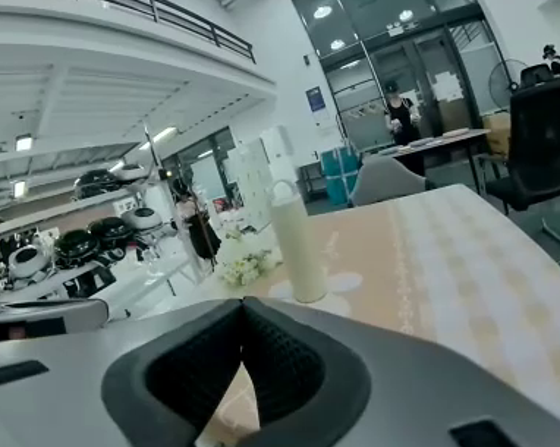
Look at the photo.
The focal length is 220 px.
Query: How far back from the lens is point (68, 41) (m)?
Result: Roughly 0.868 meters from the viewpoint.
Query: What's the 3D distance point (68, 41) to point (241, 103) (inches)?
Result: 155.2 inches or so.
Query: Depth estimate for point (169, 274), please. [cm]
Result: 176.8 centimeters or so.
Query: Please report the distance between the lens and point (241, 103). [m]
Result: Approximately 4.489 meters.
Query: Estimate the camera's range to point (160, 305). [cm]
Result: I'd say 230.4 centimeters.
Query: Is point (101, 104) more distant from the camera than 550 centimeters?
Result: No.
